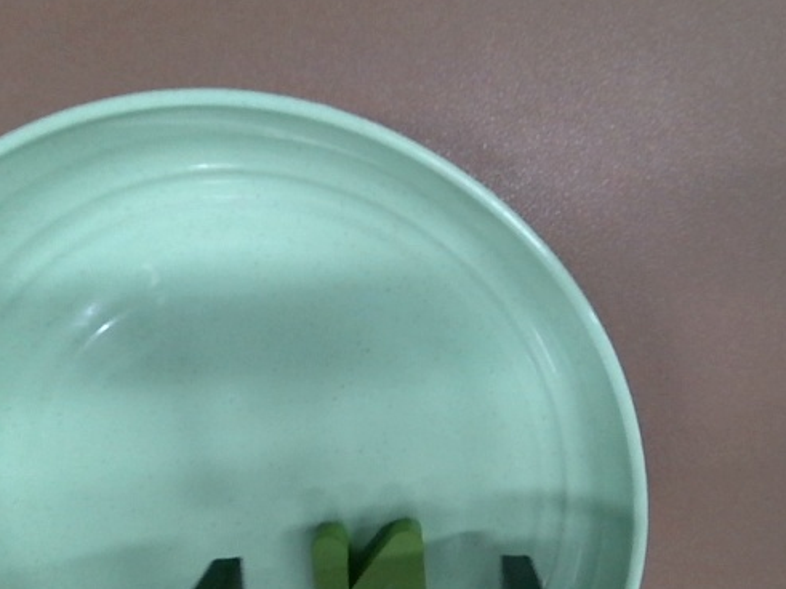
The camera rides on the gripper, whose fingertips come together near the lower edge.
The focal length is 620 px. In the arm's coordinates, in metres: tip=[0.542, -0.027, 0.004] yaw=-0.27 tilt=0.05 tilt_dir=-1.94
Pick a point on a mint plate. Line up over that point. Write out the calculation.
Mint plate: pixel (88, 288)
Where the gripper would land: (370, 581)
Offset right in the picture ≈ -0.069 m
Offset up in the picture ≈ 0.078 m
Picture right, in the arm's axes = (cos(yaw), sin(yaw)) = (cos(-0.27), sin(-0.27)) = (0.964, -0.267)
Picture up, in the arm's axes = (-sin(yaw), cos(yaw)) = (0.267, 0.964)
Move = offset right × picture right + offset up × picture up = -0.069 × (0.964, -0.267) + 0.078 × (0.267, 0.964) = (-0.046, 0.094) m
Goal = tip + move = (0.542, -0.027) + (-0.046, 0.094) = (0.496, 0.067) m
Distance to move = √((-0.046)² + 0.094²) = 0.105 m
Lined up already (within 0.02 m)? 0.105 ≥ 0.02, so no
